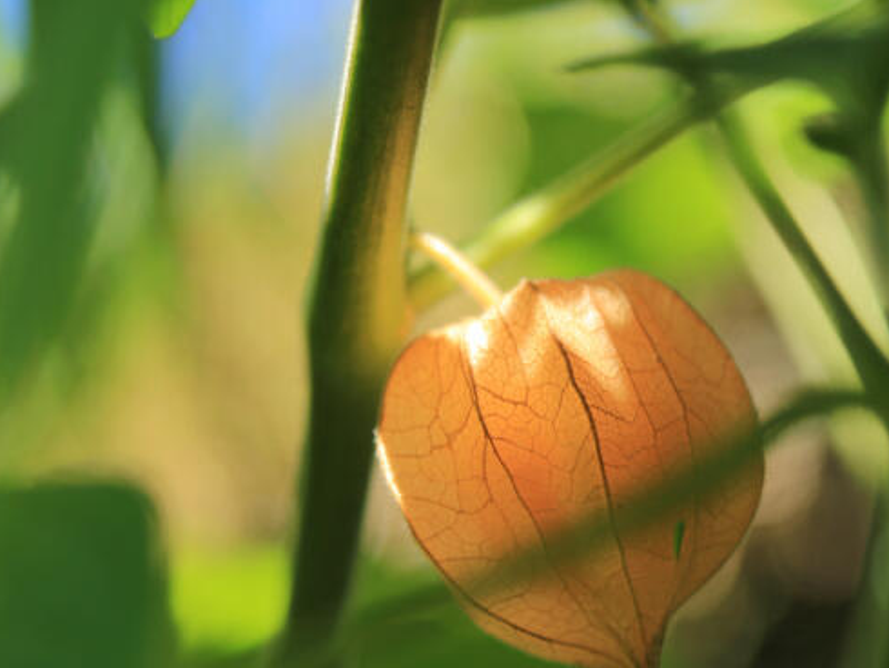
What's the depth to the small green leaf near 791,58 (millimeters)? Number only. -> 232
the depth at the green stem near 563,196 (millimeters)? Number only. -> 265
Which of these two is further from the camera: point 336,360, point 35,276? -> point 336,360
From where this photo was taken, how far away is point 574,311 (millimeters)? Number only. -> 257
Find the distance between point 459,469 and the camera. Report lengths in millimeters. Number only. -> 245
